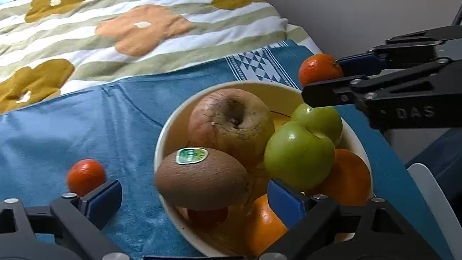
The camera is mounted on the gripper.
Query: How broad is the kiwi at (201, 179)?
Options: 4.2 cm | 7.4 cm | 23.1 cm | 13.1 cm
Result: 4.2 cm
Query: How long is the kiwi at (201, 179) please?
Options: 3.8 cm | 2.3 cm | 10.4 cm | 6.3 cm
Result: 6.3 cm
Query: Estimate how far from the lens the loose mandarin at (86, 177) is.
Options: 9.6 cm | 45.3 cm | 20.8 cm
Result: 20.8 cm
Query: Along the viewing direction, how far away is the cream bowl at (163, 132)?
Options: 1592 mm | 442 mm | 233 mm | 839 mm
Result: 233 mm
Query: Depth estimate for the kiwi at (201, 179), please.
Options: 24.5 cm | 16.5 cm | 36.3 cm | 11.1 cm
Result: 16.5 cm
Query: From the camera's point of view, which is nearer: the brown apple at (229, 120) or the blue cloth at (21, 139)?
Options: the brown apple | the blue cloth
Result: the brown apple
